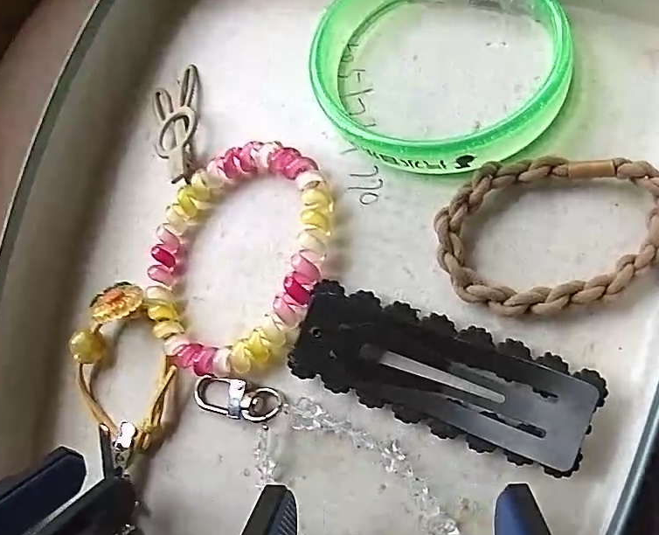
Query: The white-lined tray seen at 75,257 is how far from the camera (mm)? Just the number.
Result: 201
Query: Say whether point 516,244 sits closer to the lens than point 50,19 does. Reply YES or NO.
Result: YES
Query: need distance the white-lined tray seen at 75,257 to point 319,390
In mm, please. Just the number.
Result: 120
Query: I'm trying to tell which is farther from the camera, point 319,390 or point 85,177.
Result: point 85,177
